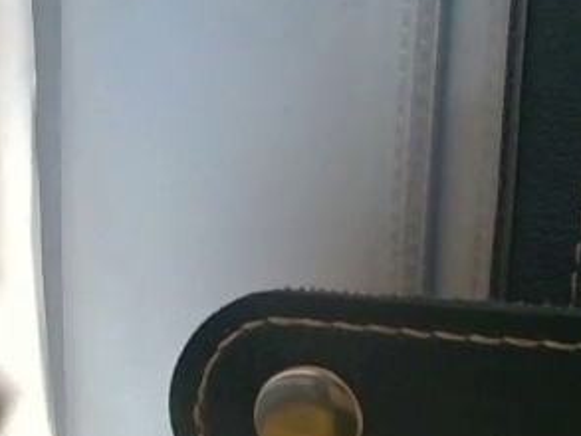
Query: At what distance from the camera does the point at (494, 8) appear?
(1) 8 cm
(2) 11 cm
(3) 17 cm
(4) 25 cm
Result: (1) 8 cm
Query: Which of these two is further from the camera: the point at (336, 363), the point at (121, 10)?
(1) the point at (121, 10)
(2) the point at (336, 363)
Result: (1) the point at (121, 10)
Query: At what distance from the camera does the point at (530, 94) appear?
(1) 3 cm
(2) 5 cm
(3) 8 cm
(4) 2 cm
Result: (3) 8 cm
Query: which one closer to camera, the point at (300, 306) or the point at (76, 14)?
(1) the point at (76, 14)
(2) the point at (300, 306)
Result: (2) the point at (300, 306)
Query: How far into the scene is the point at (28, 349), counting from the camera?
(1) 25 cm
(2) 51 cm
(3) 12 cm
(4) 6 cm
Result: (3) 12 cm
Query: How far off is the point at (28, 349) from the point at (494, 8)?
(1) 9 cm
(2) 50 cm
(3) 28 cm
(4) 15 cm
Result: (1) 9 cm
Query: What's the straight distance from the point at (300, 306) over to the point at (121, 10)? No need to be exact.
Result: 6 cm
